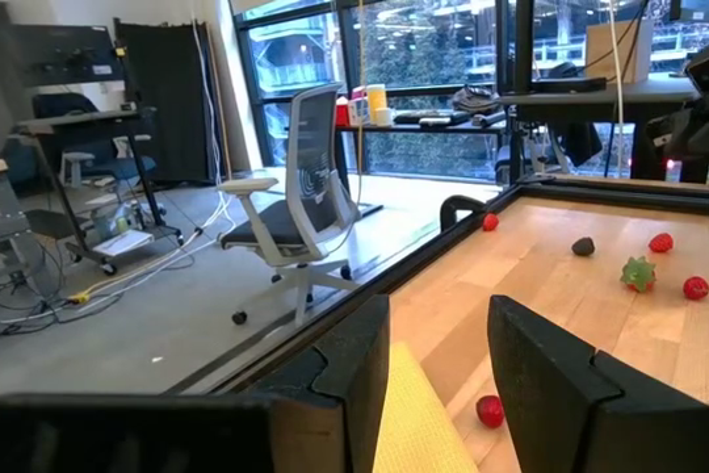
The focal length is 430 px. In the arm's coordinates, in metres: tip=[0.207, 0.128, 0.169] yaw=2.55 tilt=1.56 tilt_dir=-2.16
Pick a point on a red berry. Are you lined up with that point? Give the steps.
Red berry: pixel (695, 288)
Spot straight below the gripper: below the image
Offset right in the image ≈ 0.283 m
Offset up in the image ≈ 0.300 m
Image right, in the arm's axes = (cos(yaw), sin(yaw)) = (cos(2.55), sin(2.55)) = (-0.830, 0.558)
Image up, in the arm's axes = (-sin(yaw), cos(yaw)) = (-0.558, -0.830)
Move = offset right × image right + offset up × image up = 0.283 × (-0.830, 0.558) + 0.300 × (-0.558, -0.830) = (-0.402, -0.091) m
Target = tip + move = (0.207, 0.128) + (-0.402, -0.091) = (-0.195, 0.037) m
Distance to move = √((-0.402)² + (-0.091)²) = 0.412 m
Lined up (within 0.02 m)? 0.412 ≥ 0.02, so no
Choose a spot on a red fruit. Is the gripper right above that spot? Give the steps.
Red fruit: pixel (487, 407)
Spot straight below the gripper: below the image
Offset right in the image ≈ 0.040 m
Offset up in the image ≈ 0.154 m
Image right, in the arm's axes = (cos(yaw), sin(yaw)) = (cos(2.55), sin(2.55)) = (-0.830, 0.558)
Image up, in the arm's axes = (-sin(yaw), cos(yaw)) = (-0.558, -0.830)
Move = offset right × image right + offset up × image up = 0.040 × (-0.830, 0.558) + 0.154 × (-0.558, -0.830) = (-0.119, -0.105) m
Target = tip + move = (0.207, 0.128) + (-0.119, -0.105) = (0.088, 0.023) m
Distance to move = √((-0.119)² + (-0.105)²) = 0.159 m
Lined up (within 0.02 m)? 0.159 ≥ 0.02, so no
